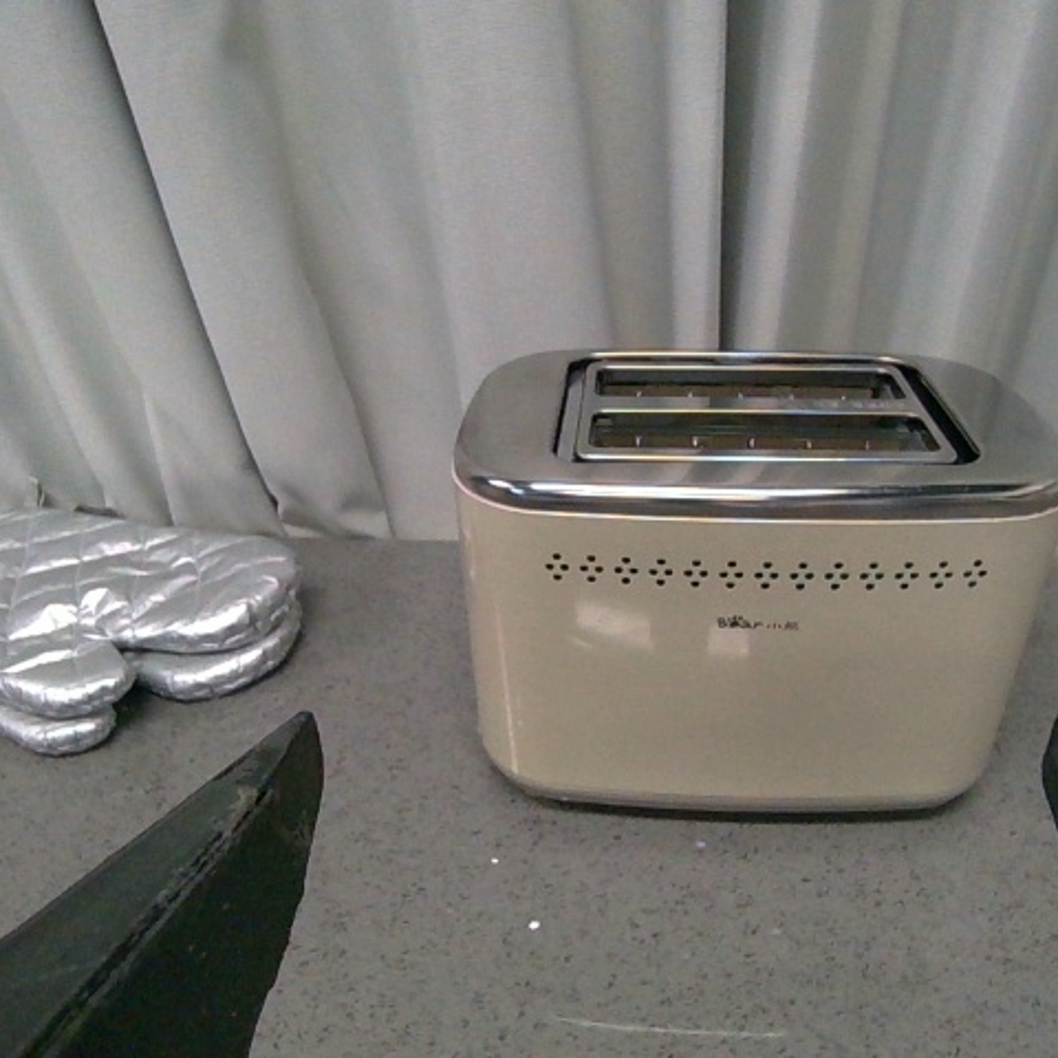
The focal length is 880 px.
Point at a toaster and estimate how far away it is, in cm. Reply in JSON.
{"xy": [757, 571], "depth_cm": 33.7}
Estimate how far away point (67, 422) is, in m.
0.619
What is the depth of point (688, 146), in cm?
48.5
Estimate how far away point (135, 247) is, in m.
0.517
